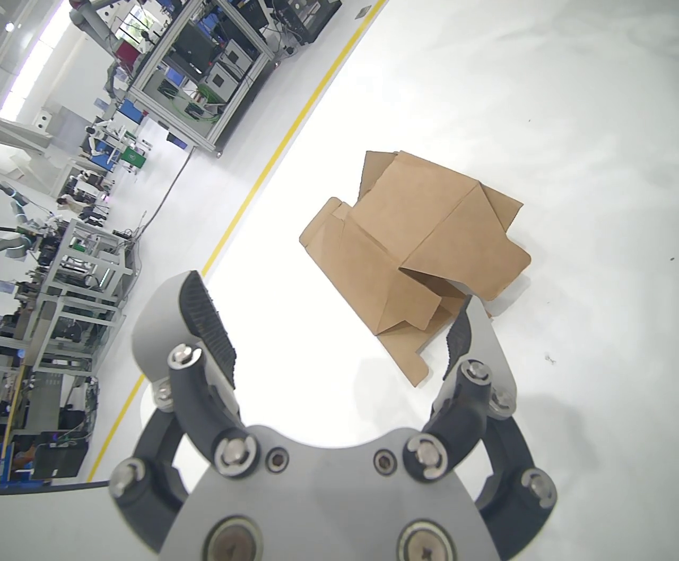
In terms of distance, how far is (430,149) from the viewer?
27.2 cm

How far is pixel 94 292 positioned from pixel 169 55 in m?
2.934

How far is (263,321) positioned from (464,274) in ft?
0.868

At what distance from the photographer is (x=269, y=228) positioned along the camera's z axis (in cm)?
41.6

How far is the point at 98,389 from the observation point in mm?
3006

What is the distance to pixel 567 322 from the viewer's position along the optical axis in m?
0.158

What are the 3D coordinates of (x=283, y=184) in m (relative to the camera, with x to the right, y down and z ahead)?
(-0.083, -0.171, 0.433)

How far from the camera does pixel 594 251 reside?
6.32 inches

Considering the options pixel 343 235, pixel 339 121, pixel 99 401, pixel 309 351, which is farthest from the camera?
pixel 99 401

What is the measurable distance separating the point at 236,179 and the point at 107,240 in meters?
2.874

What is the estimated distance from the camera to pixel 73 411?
300.9 cm

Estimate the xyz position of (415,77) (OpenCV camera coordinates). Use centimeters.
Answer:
(11.1, -27.0, 32.0)

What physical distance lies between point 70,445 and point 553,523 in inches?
163.93

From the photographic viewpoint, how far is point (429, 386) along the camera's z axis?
19.6 centimetres

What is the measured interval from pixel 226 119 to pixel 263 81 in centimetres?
62.9

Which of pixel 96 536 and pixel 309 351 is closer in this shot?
pixel 309 351

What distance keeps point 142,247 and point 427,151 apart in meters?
4.221

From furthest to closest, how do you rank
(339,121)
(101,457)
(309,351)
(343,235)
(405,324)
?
1. (101,457)
2. (339,121)
3. (309,351)
4. (343,235)
5. (405,324)

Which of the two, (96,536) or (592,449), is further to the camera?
(96,536)

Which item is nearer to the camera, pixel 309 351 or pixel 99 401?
pixel 309 351

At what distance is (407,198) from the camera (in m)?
0.197

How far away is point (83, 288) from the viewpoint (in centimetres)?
309.7

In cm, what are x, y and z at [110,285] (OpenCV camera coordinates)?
(-291.2, 1.6, 321.2)
